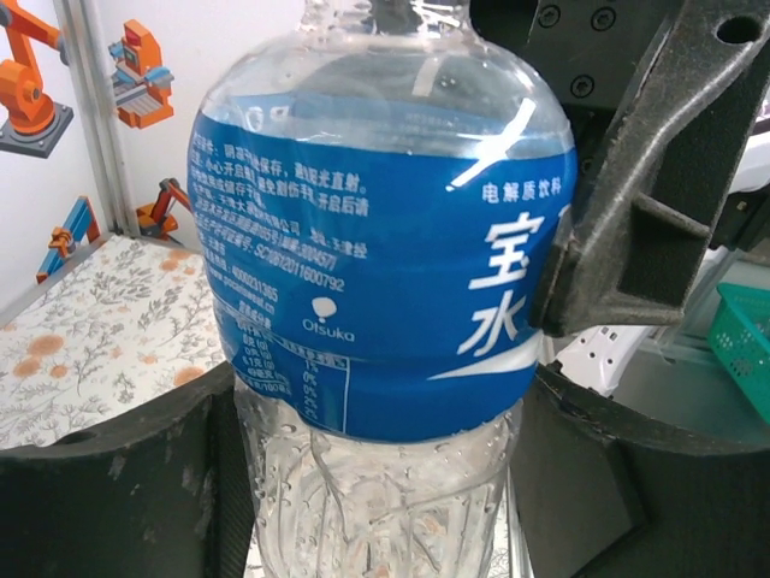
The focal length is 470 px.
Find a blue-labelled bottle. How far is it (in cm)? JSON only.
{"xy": [383, 161], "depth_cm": 5.6}
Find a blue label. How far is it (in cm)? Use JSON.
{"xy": [373, 276], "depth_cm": 6.0}
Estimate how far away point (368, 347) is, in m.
0.065
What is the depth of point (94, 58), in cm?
71.6
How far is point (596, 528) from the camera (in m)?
0.073
